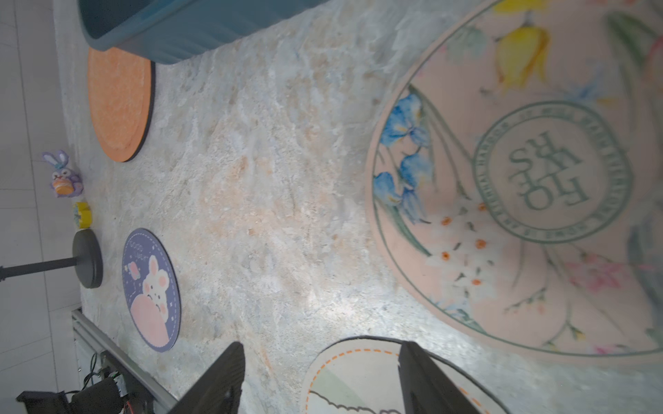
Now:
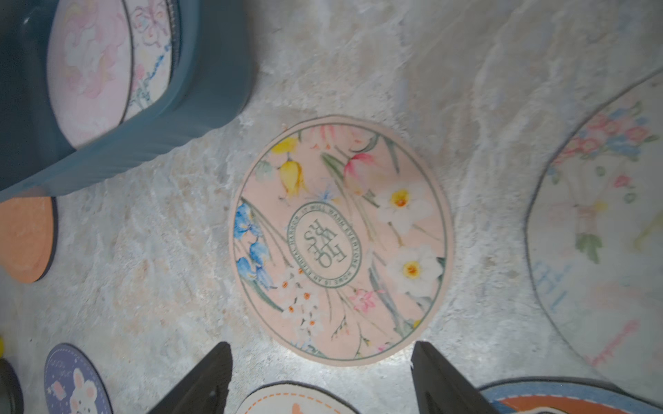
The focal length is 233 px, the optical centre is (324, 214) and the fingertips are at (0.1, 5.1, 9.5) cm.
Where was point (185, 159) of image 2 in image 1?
[330, 26]
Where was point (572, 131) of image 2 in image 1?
out of view
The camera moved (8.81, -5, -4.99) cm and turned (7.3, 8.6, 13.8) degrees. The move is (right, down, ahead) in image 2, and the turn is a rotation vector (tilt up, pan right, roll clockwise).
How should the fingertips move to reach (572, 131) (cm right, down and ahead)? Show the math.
Same point in image 1: out of view, so can't triangulate
Depth by eye ≈ 12.9 cm
Right of the camera ≈ 13.9 cm
Down from the camera ≈ -4.3 cm
From the fingertips = (right, down, depth) - fingertips = (13.9, -4.3, 12.9) - (0.1, 5.1, 9.5) = (13.8, -9.4, 3.4) cm
Would closing now pinch that exact spot? no
